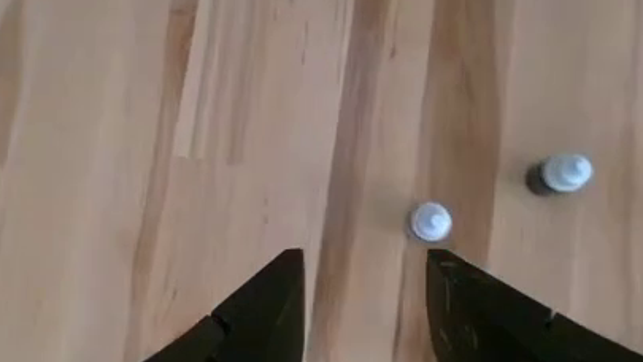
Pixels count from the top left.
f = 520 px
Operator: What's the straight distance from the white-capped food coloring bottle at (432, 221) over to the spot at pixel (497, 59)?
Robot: about 108mm
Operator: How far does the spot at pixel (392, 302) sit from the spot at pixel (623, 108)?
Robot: about 162mm
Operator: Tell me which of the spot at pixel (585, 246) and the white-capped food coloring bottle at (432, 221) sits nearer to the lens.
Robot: the white-capped food coloring bottle at (432, 221)
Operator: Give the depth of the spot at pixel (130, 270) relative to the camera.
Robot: about 276mm
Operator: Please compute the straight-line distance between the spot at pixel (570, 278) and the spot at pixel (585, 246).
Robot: about 18mm
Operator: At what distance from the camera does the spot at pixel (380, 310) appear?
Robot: about 269mm
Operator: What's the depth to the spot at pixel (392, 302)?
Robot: about 269mm
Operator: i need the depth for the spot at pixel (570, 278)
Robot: about 267mm
